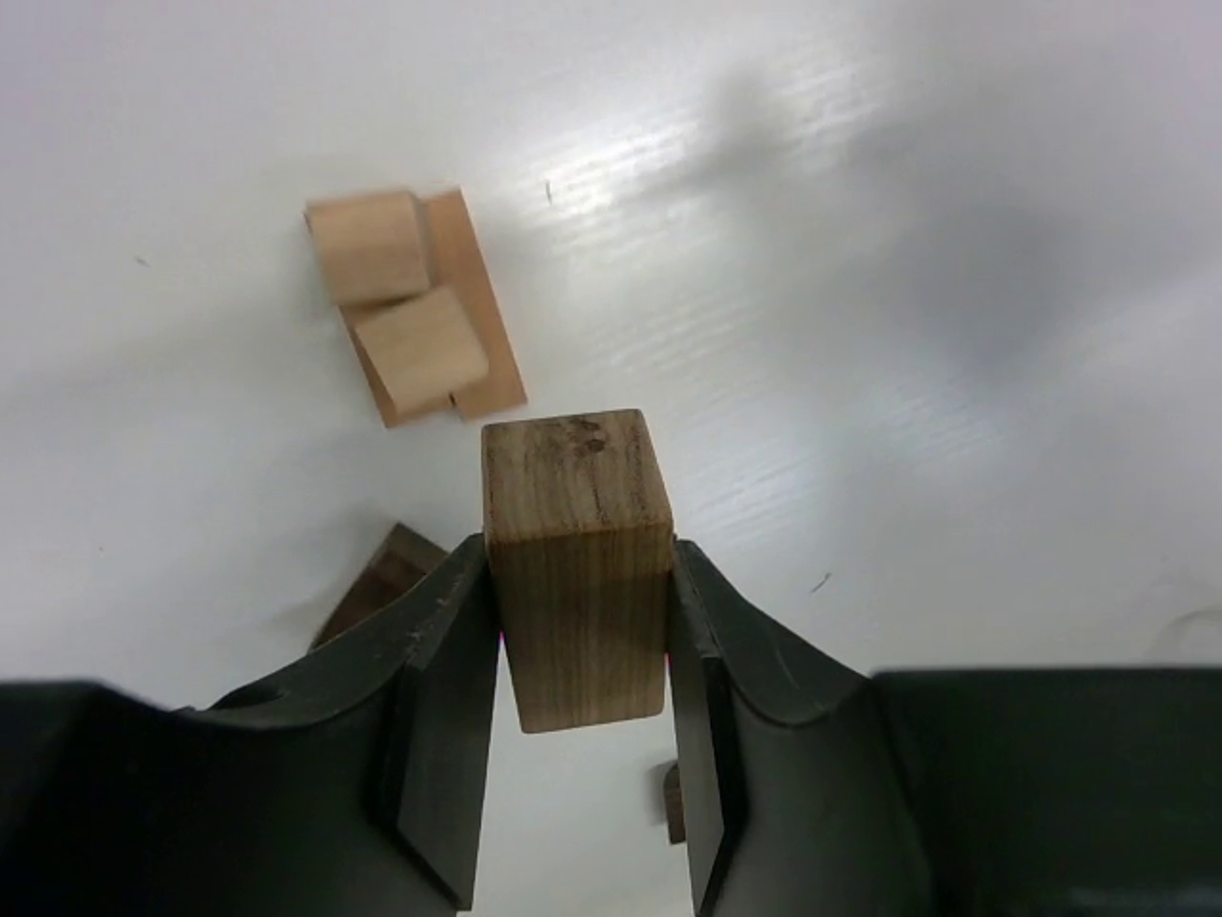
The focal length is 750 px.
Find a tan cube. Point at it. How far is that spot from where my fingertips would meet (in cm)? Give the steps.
Where the fingertips would meet: pixel (584, 553), depth ≈ 14.9 cm
Tan cube: pixel (371, 237), depth ≈ 20.1 cm
Ahead = object depth − fingertip depth = 20.1 − 14.9 = 5.2 cm
Right of the fingertips ≈ -6.0 cm
Down from the fingertips ≈ -7.8 cm
Distance = √(ahead² + right² + down²) = √(5.2² + (-6.0)² + (-7.8)²) = 11.1 cm
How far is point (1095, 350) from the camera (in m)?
0.304
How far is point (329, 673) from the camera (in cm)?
8.0
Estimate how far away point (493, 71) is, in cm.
24.5
